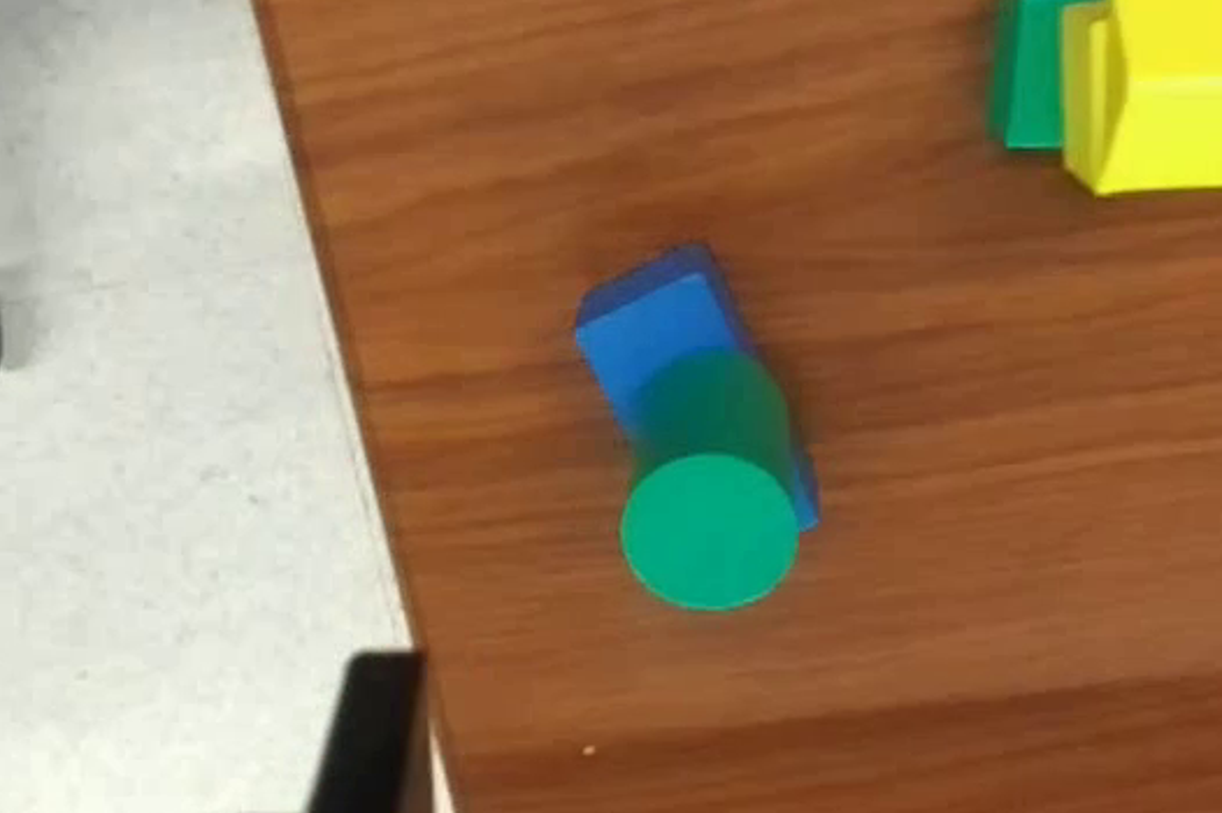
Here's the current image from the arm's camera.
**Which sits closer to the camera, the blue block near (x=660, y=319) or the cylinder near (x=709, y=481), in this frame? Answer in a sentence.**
Comparing the blue block near (x=660, y=319) with the cylinder near (x=709, y=481), the nearer to the camera is the cylinder.

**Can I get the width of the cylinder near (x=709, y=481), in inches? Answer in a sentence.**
The cylinder near (x=709, y=481) measures 1.0 inches across.

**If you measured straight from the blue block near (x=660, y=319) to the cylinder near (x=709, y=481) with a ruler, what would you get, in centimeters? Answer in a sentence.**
The real-world distance between the blue block near (x=660, y=319) and the cylinder near (x=709, y=481) is approximately 6.5 centimeters.

